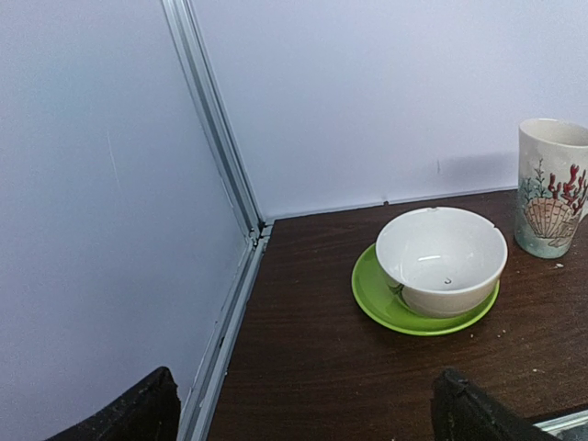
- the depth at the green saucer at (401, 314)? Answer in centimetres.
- Maybe 26.6 centimetres.
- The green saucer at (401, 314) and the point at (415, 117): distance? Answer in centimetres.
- It's about 28.7 centimetres.
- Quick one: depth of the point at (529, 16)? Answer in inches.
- About 11.3 inches.
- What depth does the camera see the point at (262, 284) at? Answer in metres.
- That's 0.368 metres.
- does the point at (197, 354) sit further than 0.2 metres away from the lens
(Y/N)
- Y
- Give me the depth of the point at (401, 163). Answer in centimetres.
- That's 44.6 centimetres.
